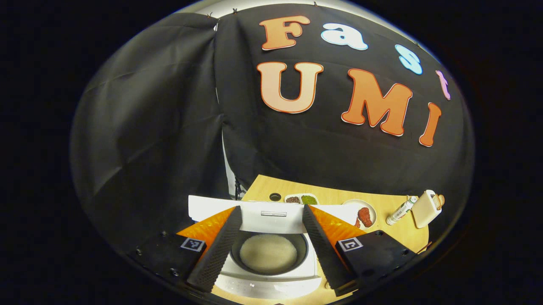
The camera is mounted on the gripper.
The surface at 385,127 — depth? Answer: about 44.4 centimeters
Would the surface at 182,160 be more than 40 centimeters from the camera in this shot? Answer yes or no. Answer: yes
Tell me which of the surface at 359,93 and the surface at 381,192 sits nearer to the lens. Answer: the surface at 359,93
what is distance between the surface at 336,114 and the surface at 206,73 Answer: about 79.2 centimeters
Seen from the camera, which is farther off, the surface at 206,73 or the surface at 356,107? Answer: the surface at 206,73
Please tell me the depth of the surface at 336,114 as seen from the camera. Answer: about 53.1 centimeters
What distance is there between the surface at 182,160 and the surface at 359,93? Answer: about 95.8 centimeters
